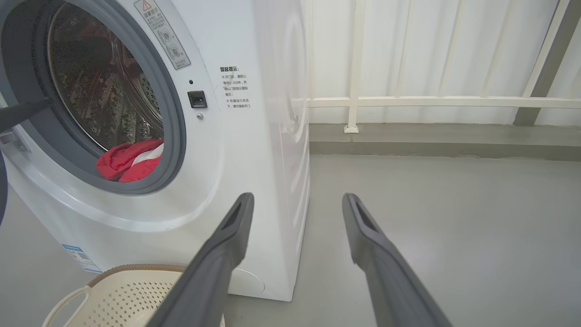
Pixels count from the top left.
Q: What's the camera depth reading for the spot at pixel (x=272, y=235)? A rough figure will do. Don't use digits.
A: thirty-seven centimetres
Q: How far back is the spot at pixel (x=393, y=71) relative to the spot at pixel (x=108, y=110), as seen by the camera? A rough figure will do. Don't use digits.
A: fifty-two centimetres
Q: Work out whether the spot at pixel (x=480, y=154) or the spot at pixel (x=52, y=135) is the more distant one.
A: the spot at pixel (x=480, y=154)
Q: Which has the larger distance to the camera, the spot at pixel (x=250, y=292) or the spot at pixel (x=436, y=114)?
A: the spot at pixel (x=436, y=114)
